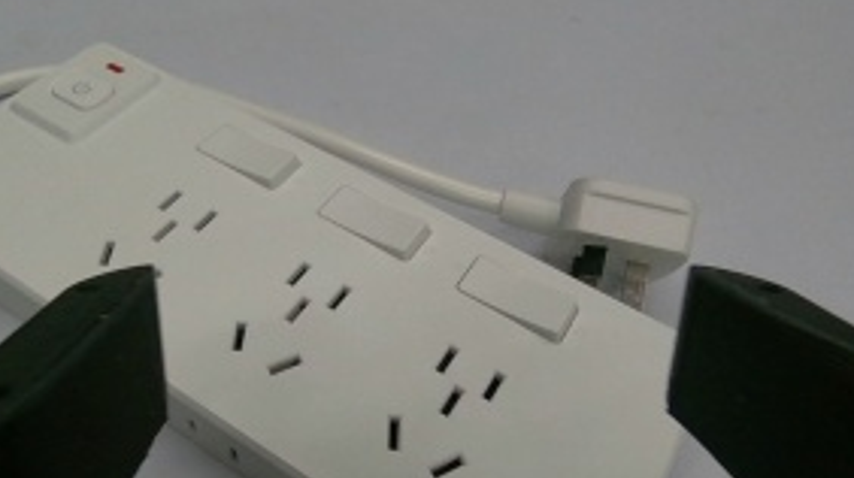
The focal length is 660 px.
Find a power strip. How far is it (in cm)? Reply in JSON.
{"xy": [413, 379], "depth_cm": 15.6}
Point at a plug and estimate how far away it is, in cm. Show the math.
Location: (622, 234)
Edges: (558, 222), (686, 260)
Span in the image = √((686 − 558)² + (260 − 222)²) = 134 px
Real span ≈ 3.6 cm
Depth = focal length × real span ÷ span in the image = 660 × 3.6 ÷ 134 = 17.7 cm
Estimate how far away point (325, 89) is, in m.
0.25
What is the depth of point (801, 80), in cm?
27.7
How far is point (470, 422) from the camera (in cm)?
15.1
